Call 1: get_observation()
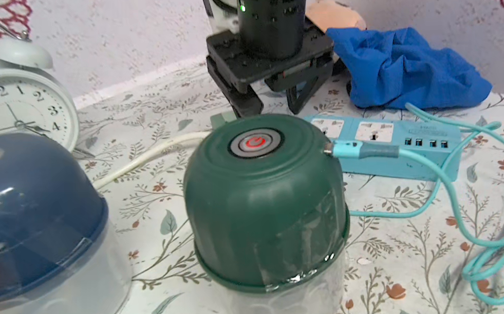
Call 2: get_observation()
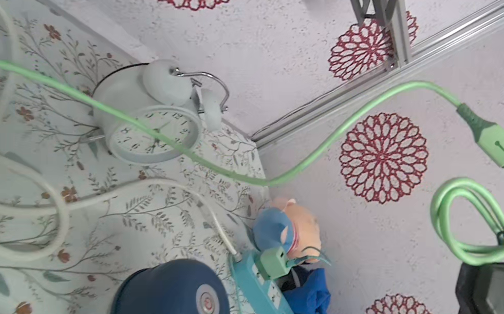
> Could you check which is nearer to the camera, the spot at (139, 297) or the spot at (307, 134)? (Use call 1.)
the spot at (307, 134)
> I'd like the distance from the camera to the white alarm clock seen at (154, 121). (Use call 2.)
around 15.3 inches
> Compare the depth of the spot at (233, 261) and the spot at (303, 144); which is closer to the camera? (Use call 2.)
the spot at (233, 261)
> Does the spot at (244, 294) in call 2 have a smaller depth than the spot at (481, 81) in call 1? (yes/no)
no
